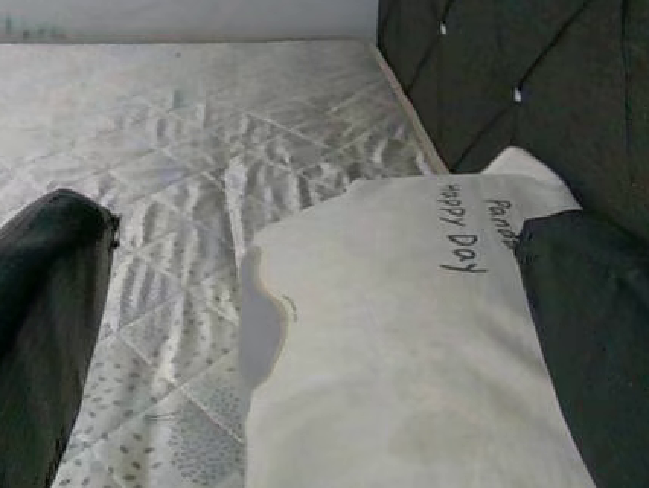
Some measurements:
Q: In this image, which is closer: the point at (194, 61) or the point at (194, 447)?
A: the point at (194, 447)
Q: Locate the pillow with one point.
A: (419, 359)
